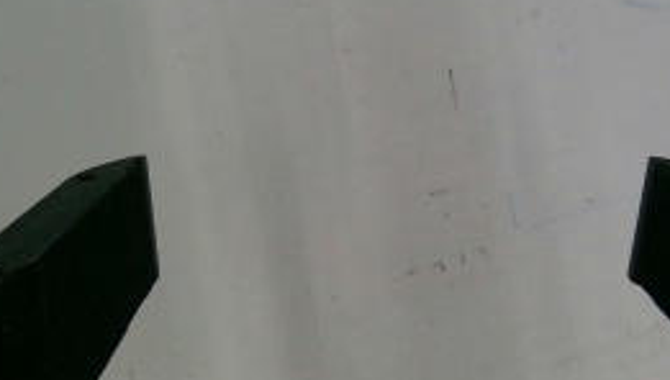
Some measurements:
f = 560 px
the spot at (270, 258) minus the spot at (91, 255) depth	123 millimeters
dist the spot at (527, 183) to the spot at (306, 198)	85 millimeters
straight-line distance the spot at (91, 255) to the spot at (537, 114)	180 millimeters
